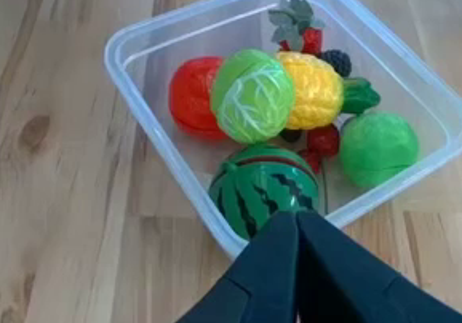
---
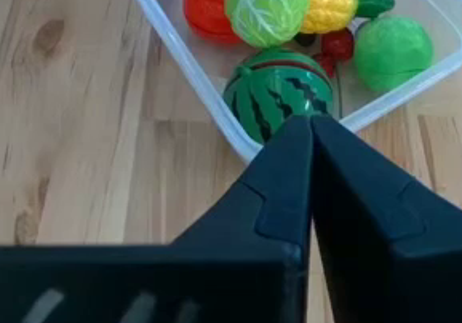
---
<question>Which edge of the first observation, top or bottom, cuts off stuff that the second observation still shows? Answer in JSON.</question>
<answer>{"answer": "bottom"}</answer>
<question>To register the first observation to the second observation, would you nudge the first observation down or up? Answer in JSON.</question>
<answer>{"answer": "up"}</answer>
